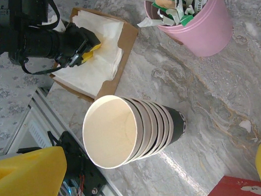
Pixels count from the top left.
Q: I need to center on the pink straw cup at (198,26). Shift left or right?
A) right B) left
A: A
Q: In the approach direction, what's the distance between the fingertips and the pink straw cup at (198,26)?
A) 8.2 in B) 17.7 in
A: A
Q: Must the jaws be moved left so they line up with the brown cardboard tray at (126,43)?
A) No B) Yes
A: B
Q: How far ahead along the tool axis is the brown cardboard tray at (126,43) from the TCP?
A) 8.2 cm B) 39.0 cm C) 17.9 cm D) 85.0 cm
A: B
